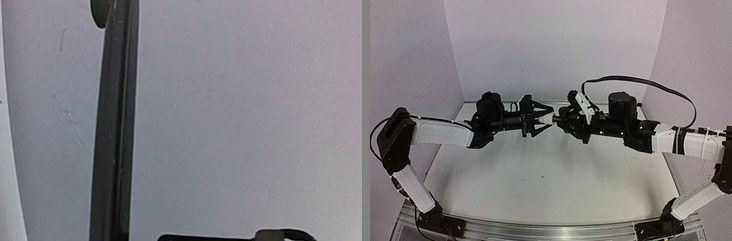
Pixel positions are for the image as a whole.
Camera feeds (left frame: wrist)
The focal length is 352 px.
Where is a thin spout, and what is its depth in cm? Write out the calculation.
Position in the image: (112, 156)
Endpoints: (94, 167), (132, 167)
Size in the image = 132 − 94 = 38 px
Actual size ≈ 1.7 cm
Depth = focal length × actual size / size in the image = 352 × 1.7 / 38 = 15.7 cm
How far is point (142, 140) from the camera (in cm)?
66.5
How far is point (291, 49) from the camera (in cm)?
61.4
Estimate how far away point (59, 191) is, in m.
0.689
